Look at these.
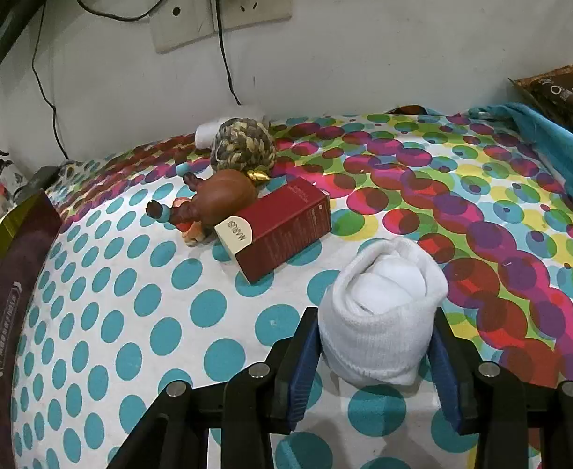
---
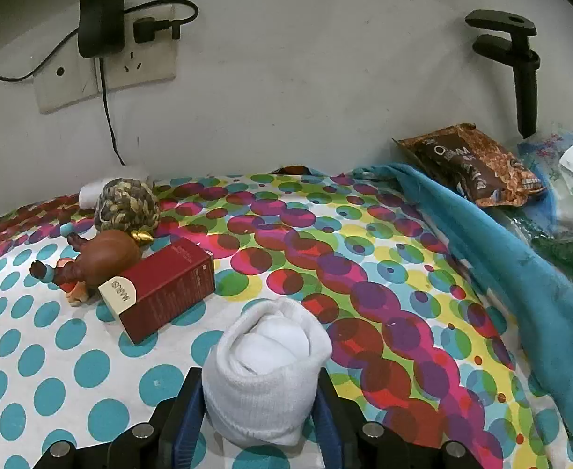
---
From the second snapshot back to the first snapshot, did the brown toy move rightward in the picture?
yes

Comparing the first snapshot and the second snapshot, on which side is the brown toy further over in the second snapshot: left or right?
left

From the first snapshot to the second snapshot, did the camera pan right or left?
right

